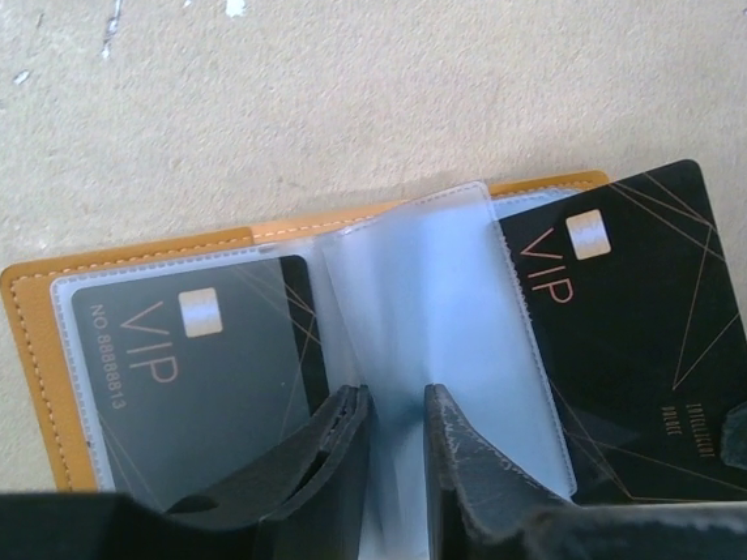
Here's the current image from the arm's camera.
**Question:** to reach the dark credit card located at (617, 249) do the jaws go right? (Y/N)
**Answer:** Y

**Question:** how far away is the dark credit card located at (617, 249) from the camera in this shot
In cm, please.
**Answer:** Roughly 13.5 centimeters.

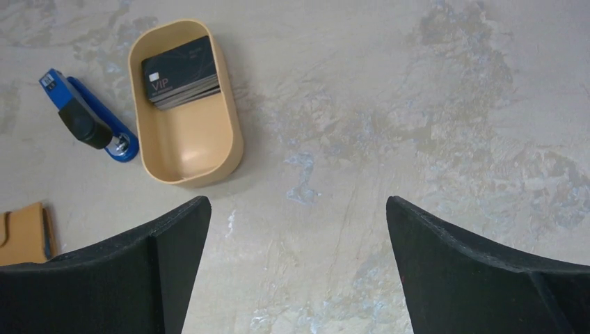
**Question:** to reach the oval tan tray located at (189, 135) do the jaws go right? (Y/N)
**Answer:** N

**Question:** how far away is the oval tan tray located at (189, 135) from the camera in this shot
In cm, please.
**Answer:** Roughly 35.4 centimeters.

